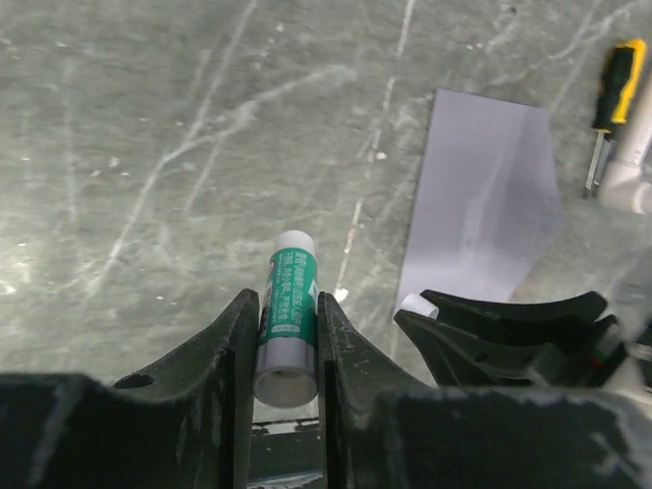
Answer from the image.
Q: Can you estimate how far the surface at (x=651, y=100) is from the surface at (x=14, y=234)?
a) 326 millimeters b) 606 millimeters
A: b
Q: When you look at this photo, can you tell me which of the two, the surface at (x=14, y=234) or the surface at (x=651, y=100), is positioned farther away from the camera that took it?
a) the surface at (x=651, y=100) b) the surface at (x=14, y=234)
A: a
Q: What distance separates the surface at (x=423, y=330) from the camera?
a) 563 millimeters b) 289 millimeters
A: b
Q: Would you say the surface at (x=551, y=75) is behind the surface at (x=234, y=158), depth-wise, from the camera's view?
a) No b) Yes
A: b
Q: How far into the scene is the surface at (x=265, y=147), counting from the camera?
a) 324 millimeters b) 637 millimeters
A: a
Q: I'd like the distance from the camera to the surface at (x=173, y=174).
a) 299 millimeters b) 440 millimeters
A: a
